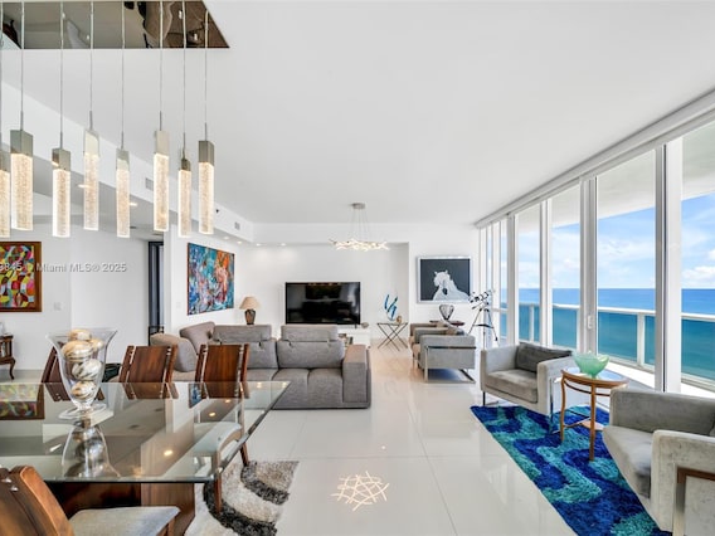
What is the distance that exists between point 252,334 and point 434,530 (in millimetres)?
2887

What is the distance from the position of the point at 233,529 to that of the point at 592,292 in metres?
4.03

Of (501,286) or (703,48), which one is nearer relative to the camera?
(703,48)

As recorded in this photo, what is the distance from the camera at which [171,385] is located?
2503 mm

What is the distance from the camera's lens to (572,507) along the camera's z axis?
1962 mm

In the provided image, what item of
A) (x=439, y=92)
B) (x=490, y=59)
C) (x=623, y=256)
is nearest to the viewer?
(x=490, y=59)

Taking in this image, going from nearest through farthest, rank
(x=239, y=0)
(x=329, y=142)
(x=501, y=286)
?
1. (x=239, y=0)
2. (x=329, y=142)
3. (x=501, y=286)

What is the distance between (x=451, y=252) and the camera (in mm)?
7212

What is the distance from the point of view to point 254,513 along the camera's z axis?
200 cm

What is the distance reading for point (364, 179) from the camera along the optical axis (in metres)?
4.15

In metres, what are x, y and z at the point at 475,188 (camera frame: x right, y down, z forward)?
(1.73, -1.17, 4.52)

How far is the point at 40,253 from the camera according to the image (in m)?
5.11

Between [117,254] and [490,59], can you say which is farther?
[117,254]

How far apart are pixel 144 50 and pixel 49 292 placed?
201 inches

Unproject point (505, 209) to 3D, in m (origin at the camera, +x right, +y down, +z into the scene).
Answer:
(2.72, -1.08, 5.65)

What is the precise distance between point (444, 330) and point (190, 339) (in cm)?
403

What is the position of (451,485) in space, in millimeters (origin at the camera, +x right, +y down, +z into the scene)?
(684, 1565, 2244)

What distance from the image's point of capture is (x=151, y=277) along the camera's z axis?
6410mm

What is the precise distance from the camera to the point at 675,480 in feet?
4.70

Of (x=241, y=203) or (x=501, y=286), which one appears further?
(x=501, y=286)

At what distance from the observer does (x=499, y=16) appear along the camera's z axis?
1.55 m

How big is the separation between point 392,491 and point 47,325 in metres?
5.88

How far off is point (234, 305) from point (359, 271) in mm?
3084
